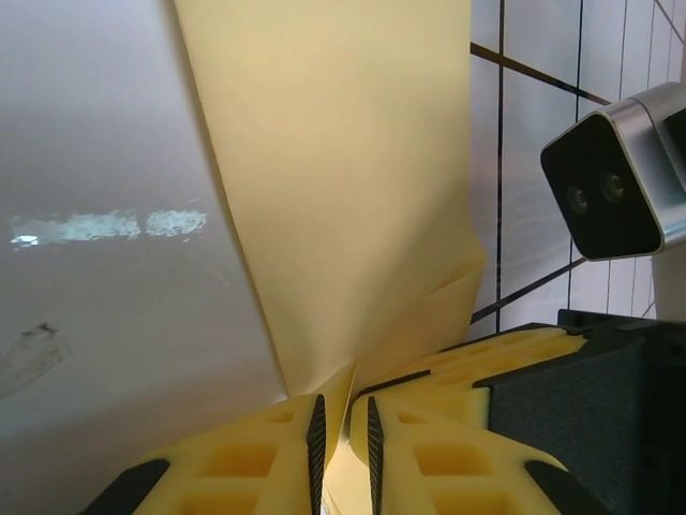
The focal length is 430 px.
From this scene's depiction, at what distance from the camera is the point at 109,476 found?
2.91 inches

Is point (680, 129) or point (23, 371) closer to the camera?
point (23, 371)

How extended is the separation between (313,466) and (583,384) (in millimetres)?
62

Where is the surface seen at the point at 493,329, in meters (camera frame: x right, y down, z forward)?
(0.066, 0.030, 0.183)

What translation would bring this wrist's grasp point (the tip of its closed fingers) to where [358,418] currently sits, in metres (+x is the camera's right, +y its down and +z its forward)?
(0.003, 0.008, 0.019)

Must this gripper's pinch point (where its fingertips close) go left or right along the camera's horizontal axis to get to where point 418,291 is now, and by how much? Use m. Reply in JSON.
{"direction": "right", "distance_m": 0.024}

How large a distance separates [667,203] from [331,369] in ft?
0.316

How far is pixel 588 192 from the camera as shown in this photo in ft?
0.420

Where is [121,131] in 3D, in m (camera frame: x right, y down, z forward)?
(-0.037, -0.022, 0.071)

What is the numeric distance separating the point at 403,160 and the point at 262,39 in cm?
5.4

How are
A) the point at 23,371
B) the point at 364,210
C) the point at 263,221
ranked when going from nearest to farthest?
1. the point at 23,371
2. the point at 263,221
3. the point at 364,210

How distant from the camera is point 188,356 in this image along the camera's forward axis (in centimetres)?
8.3

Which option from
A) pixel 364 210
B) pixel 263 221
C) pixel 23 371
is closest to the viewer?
pixel 23 371

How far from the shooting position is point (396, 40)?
4.70 inches

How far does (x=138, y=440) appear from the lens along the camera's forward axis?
77 millimetres

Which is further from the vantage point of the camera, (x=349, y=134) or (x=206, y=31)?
(x=349, y=134)

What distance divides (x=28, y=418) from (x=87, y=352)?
1.2cm

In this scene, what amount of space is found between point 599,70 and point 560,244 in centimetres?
12.0

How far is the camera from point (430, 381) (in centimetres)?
11.1

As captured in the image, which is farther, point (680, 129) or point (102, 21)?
point (680, 129)

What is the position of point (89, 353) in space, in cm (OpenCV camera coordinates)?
(-4.2, 1.6, 7.0)

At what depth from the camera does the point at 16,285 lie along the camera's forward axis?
0.204 ft

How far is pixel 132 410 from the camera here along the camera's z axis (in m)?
0.076

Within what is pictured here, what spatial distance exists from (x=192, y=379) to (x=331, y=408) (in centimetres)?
4.2

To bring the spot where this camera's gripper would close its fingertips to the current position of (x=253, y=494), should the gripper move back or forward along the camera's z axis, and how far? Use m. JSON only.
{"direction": "back", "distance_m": 0.036}

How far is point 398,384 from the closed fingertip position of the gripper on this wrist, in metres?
0.026

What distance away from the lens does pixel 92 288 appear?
6.9cm
